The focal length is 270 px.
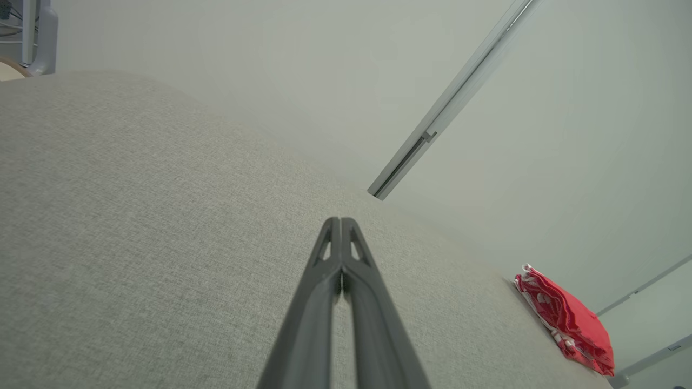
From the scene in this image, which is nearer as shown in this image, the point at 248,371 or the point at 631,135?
the point at 248,371

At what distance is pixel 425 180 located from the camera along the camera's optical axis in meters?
0.824

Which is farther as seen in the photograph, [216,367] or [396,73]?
[396,73]

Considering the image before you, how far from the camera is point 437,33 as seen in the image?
2.077 feet

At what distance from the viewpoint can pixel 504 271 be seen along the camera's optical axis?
99.4cm

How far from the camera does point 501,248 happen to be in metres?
0.941

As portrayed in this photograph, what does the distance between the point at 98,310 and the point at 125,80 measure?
35.2 centimetres

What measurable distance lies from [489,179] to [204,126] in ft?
2.557

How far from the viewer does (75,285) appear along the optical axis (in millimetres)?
149

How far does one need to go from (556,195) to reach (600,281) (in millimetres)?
488

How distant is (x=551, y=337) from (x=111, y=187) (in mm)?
669

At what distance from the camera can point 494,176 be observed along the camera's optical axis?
0.803 m

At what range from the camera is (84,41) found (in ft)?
2.134

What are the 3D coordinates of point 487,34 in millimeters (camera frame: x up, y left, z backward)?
(421, -345, -629)

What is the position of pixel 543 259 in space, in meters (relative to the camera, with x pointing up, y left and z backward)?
(-0.192, -0.723, -0.955)

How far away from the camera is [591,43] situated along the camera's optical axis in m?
0.614

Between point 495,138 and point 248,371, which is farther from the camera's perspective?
point 495,138
